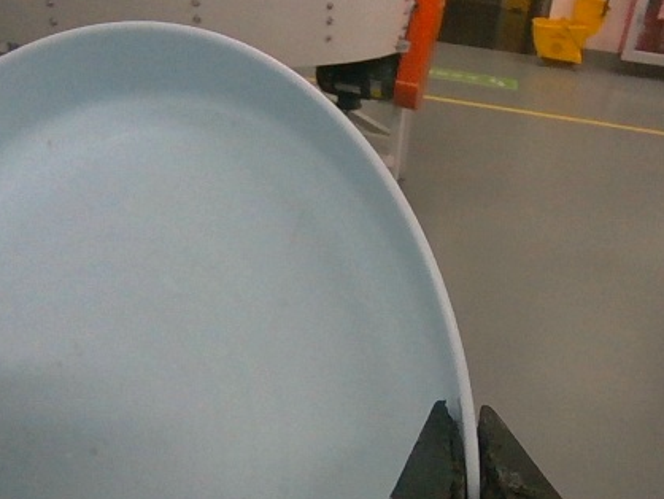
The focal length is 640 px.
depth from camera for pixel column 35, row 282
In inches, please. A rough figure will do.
Around 6 in
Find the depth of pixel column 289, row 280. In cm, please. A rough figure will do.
Around 13 cm
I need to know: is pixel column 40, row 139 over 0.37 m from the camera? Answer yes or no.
No
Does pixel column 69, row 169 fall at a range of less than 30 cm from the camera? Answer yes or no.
Yes
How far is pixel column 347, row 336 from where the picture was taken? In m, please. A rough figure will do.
Around 0.11 m
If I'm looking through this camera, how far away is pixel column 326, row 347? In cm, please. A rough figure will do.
Around 12 cm
